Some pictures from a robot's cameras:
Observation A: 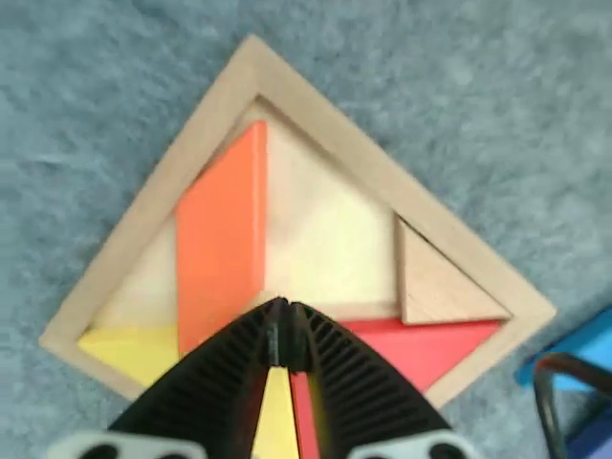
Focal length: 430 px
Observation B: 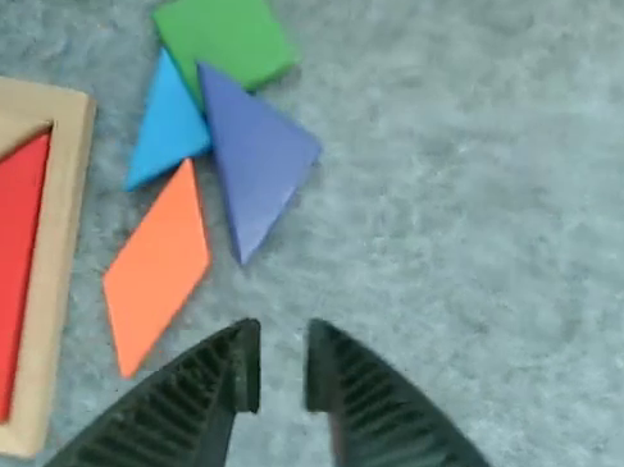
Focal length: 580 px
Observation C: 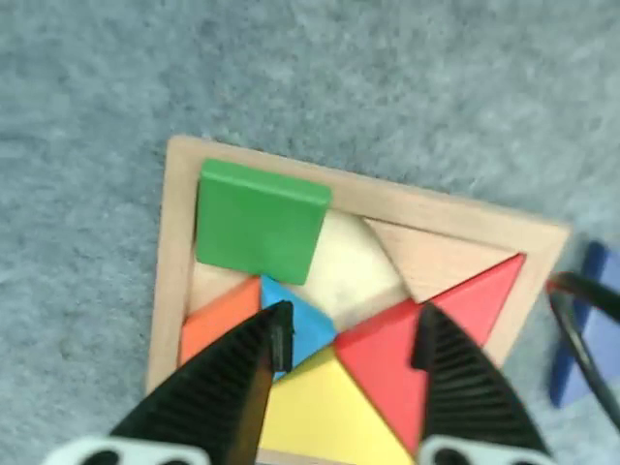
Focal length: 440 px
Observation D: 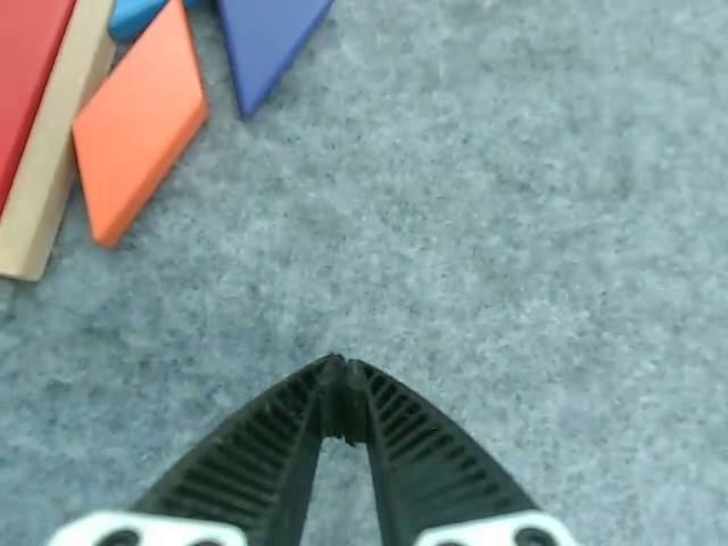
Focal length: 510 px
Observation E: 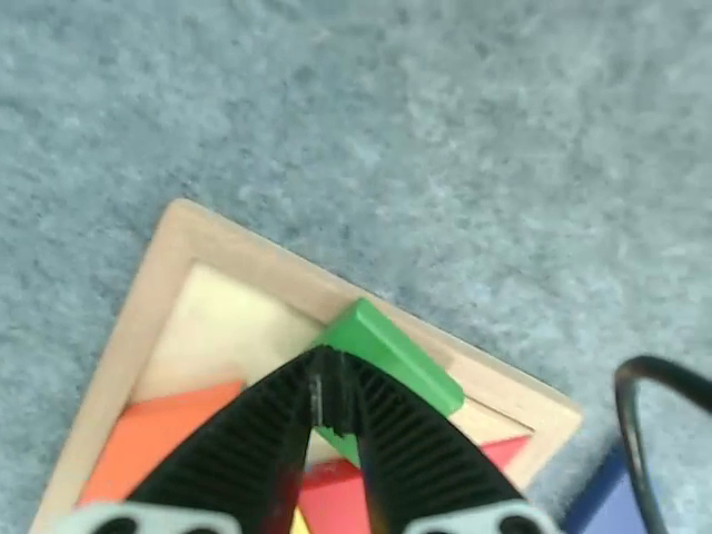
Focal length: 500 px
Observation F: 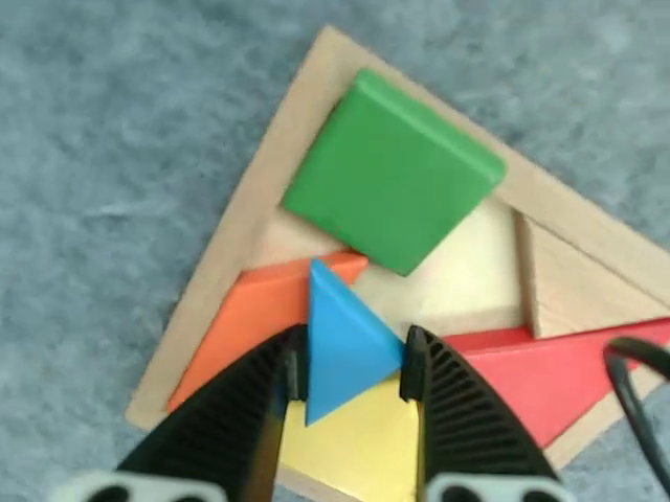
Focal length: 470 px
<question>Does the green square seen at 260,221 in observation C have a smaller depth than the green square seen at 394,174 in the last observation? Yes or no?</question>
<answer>no</answer>
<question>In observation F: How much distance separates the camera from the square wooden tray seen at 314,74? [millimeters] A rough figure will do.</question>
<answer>92 millimetres</answer>
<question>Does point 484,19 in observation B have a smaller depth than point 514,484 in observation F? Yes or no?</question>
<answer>no</answer>
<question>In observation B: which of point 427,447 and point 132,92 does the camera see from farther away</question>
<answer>point 132,92</answer>
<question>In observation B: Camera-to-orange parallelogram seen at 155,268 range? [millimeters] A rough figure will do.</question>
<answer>186 millimetres</answer>
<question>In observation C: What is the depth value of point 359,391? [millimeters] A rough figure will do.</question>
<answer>154 millimetres</answer>
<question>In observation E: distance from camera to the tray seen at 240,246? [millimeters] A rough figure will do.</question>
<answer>121 millimetres</answer>
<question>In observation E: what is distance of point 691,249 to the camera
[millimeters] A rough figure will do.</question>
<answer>127 millimetres</answer>
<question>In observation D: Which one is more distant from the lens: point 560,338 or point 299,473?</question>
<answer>point 560,338</answer>
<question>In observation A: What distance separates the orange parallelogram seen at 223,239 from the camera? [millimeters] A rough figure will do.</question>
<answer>129 millimetres</answer>
